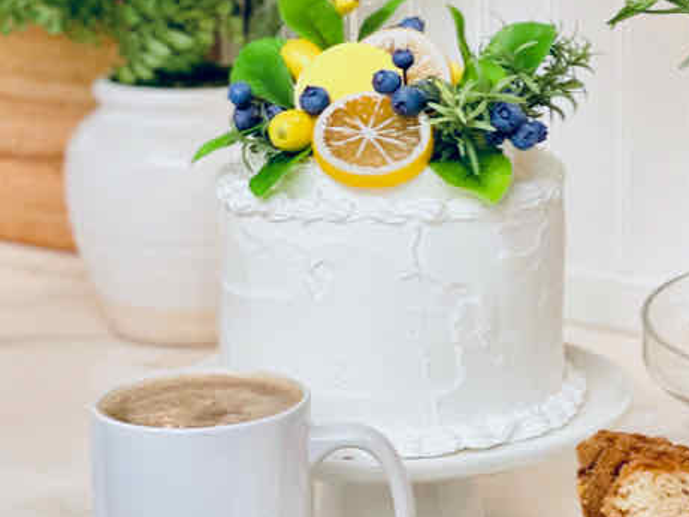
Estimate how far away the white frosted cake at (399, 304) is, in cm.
91.2
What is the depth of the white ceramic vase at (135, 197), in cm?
136.0
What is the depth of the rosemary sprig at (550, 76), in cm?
94.6
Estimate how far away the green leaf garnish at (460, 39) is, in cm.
94.4
